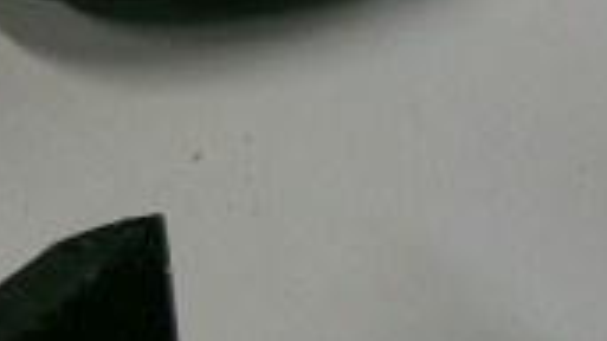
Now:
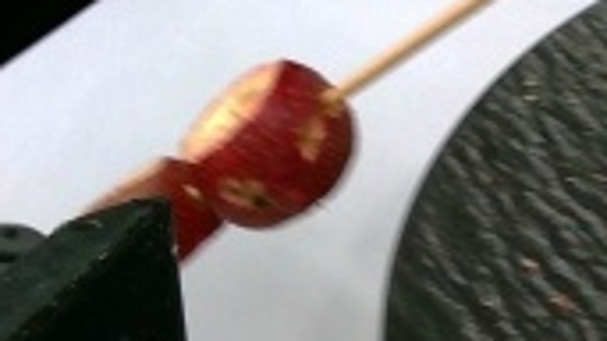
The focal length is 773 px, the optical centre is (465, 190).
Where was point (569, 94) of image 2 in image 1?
out of view
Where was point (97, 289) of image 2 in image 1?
on the gripper
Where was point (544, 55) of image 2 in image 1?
out of view
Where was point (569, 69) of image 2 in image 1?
out of view
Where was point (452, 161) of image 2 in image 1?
out of view
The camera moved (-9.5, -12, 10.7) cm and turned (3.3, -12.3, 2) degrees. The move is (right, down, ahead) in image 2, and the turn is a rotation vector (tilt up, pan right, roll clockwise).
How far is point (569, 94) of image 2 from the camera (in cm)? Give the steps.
Same point in image 1: out of view, so can't triangulate
Depth ~ 21.8 cm
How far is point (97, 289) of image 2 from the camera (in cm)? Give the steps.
Same point in image 1: it moves with the camera, so can't triangulate
Depth ~ 7.5 cm
